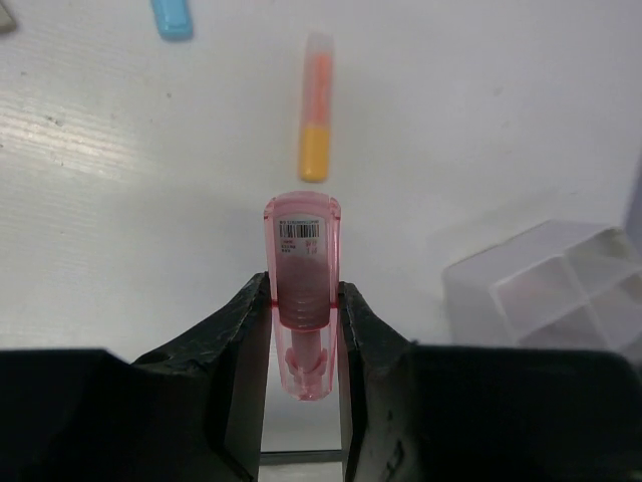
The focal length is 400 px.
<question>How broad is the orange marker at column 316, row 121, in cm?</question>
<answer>2.3 centimeters.</answer>
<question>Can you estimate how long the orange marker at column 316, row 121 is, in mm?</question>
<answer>124 millimeters.</answer>
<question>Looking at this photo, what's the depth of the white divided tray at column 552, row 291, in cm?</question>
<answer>39.7 centimeters.</answer>
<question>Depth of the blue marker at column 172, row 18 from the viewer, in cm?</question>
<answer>26.7 centimeters.</answer>
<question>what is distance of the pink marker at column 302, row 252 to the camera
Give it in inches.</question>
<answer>5.4 inches.</answer>
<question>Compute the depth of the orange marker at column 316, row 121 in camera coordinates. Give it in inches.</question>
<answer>12.7 inches.</answer>
